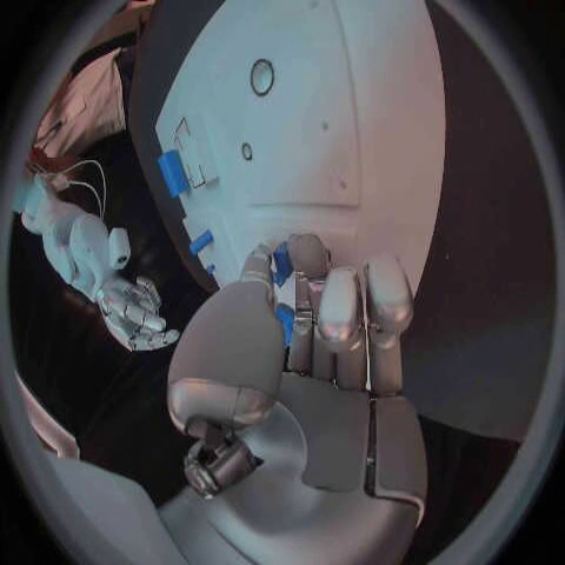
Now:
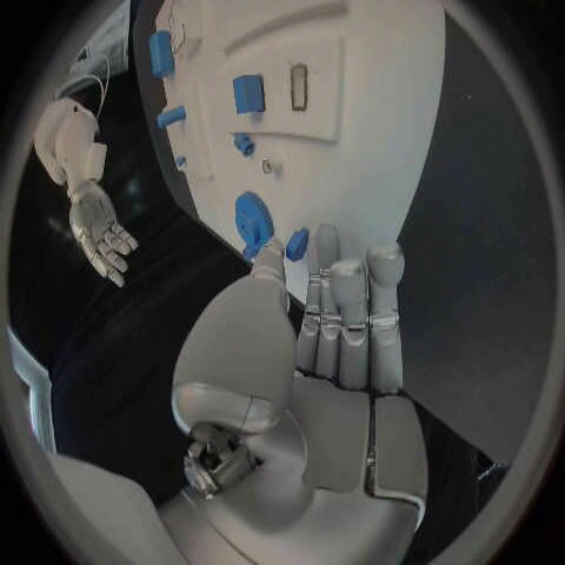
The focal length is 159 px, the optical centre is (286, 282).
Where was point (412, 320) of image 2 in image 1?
[420, 375]
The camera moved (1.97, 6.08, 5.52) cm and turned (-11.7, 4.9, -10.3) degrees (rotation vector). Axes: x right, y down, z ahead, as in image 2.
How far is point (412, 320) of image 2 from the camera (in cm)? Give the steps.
Same point in image 1: (420, 375)
Lens distortion: too large to triangulate
Depth ≈ 12.1 cm
